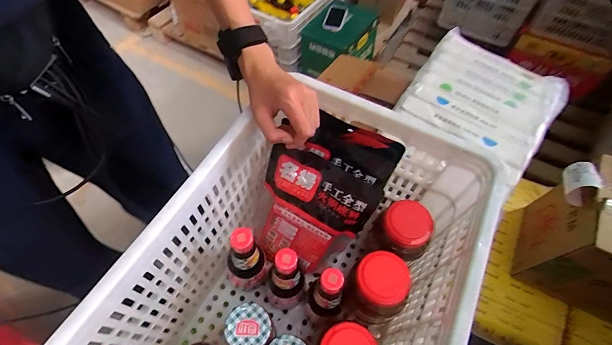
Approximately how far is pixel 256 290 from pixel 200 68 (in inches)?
57.89

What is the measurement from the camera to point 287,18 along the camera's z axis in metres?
1.36

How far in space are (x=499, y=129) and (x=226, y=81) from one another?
1.40 m

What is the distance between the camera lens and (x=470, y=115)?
644 mm

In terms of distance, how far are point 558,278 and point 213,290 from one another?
2.455ft

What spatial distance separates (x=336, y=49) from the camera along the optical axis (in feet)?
4.09

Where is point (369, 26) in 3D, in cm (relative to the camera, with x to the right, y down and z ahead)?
(26.3, -60.1, 132.1)

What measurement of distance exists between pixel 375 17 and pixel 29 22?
4.037 feet

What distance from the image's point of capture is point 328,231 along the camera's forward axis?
54.0 centimetres

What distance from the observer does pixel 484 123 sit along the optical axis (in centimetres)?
63.1

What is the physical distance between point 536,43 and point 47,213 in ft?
5.54

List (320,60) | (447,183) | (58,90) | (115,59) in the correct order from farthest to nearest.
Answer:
(320,60)
(115,59)
(447,183)
(58,90)

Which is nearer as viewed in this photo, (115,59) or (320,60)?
(115,59)

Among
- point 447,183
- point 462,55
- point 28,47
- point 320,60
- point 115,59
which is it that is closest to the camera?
point 28,47

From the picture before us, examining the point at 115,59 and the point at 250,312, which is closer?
the point at 250,312

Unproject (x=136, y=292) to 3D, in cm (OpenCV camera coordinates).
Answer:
(-19.7, 13.9, 37.2)

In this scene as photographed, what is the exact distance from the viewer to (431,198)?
0.56 meters

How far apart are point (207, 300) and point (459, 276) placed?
435 mm

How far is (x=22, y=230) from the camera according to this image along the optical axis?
1.684 ft

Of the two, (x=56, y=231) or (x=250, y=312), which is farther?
(x=56, y=231)

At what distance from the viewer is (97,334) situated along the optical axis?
33.8cm

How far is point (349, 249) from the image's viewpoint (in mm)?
664

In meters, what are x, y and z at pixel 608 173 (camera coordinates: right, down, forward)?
(0.645, 0.001, 0.684)
